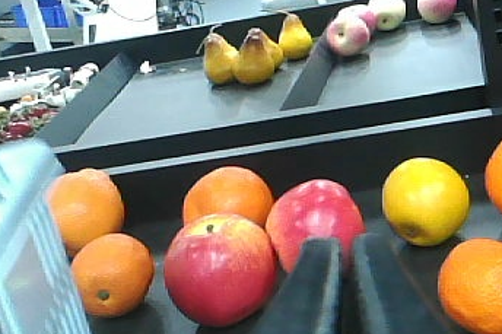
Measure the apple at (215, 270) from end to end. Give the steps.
True size ≈ 9.3 cm
Edges: (169, 294), (271, 243)
Size in the image = √((271 − 169)² + (294 − 243)²) = 114 px
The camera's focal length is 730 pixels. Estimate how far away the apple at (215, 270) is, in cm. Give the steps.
Depth = focal length × true size / size in the image = 730 × 9.3 / 114 = 59.6 cm
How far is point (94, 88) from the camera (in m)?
1.42
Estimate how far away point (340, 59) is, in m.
1.44
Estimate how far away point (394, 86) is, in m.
1.18
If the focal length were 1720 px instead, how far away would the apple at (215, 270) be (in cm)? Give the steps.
Depth = focal length × true size / size in the image = 1720 × 9.3 / 114 = 140.3 cm
